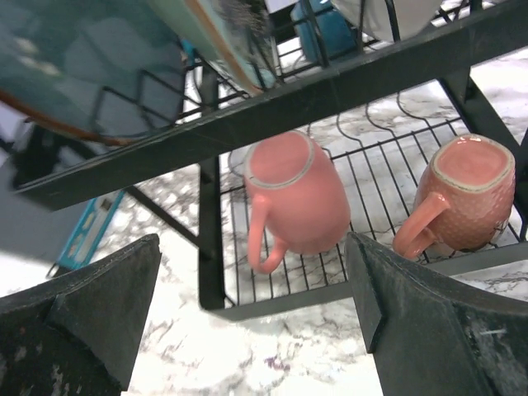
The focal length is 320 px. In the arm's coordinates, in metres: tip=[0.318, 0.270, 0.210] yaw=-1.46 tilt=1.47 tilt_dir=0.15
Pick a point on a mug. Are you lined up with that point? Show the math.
Mug: at (294, 186)
Where the gripper would land if it went straight down: (333, 329)
Offset right in the picture ~ 0.004 m
Offset up in the picture ~ 0.076 m
Picture right, in the arm's axes = (cos(yaw), sin(yaw)) = (cos(-1.46), sin(-1.46)) = (0.111, -0.994)
Picture up, in the arm's axes = (-sin(yaw), cos(yaw)) = (0.994, 0.111)
Move = offset right * picture right + offset up * picture up = 0.004 * (0.111, -0.994) + 0.076 * (0.994, 0.111) = (0.076, 0.004) m
Target = tip + move = (0.318, 0.270) + (0.076, 0.004) = (0.394, 0.274) m
Distance to move = sqrt(0.076**2 + 0.004**2) = 0.076 m
Lined up (within 0.02 m)? 0.076 >= 0.02, so no
